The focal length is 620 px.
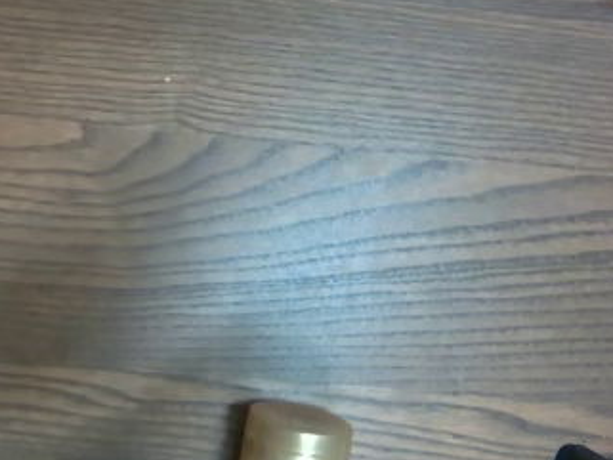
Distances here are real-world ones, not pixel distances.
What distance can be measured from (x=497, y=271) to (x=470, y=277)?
14 mm

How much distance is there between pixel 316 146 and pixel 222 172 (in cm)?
5.0

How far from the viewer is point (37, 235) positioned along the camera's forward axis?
0.290 metres

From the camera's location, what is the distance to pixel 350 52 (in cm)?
33.0

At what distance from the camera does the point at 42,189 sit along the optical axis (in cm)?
29.3

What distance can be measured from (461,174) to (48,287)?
8.50 inches

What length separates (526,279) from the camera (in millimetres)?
335

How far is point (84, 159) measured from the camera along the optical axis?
299 millimetres

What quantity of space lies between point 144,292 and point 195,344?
36 mm

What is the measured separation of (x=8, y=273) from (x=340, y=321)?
6.54 inches

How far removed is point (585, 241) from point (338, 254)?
129mm

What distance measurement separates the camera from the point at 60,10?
0.304m

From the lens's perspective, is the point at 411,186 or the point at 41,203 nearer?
the point at 41,203

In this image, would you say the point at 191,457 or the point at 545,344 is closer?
the point at 191,457

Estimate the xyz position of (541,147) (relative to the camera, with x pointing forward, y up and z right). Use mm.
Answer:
(344, 42, 119)

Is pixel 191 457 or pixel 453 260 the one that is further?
pixel 453 260

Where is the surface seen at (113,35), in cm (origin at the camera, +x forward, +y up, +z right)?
(30.8, 9.9, -9.8)

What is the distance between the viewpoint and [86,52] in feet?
1.000

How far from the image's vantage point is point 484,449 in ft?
1.053

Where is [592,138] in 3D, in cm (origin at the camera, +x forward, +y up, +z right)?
(35.0, 4.7, 14.6)

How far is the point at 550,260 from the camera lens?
1.110 feet
